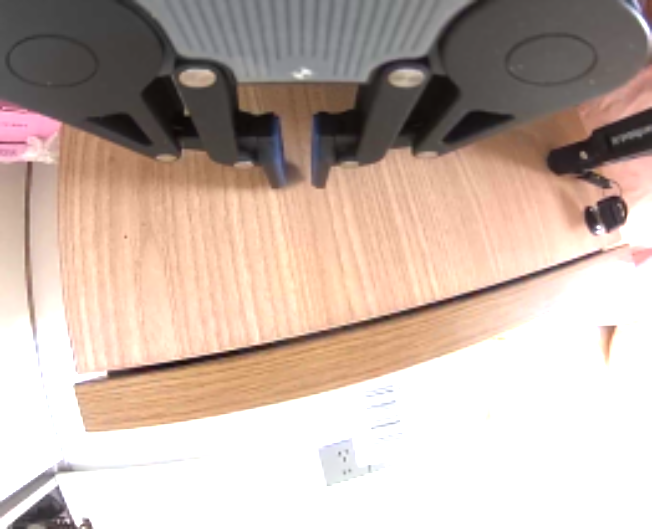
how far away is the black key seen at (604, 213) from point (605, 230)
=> roughly 1.5 cm
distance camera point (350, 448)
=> Somewhere near 58.3 cm.
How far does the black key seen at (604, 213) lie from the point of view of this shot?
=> The black key seen at (604, 213) sits about 21.1 cm away.
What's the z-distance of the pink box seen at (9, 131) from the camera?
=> That's 30.4 cm.
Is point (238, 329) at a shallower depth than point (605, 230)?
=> Yes.
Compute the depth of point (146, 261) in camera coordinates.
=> Somewhere near 15.0 cm.
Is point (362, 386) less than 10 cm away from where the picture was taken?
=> No.
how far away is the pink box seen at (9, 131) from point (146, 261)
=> The distance is about 40.3 cm.
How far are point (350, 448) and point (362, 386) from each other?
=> Close to 48.8 cm.
